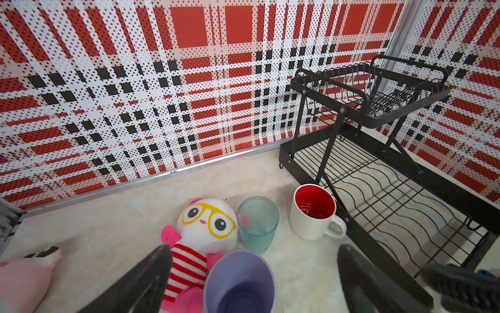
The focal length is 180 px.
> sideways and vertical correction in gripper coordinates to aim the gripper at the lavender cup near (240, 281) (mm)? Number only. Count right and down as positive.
-20, +212
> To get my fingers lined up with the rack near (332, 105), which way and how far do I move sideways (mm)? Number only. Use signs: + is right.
+148
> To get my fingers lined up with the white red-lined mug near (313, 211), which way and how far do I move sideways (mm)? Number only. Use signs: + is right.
+144
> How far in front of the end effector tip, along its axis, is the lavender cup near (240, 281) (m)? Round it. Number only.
0.10
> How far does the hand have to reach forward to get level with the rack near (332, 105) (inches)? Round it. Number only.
10
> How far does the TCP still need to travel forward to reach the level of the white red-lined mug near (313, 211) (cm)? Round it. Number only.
25
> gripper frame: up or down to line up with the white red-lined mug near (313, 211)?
down
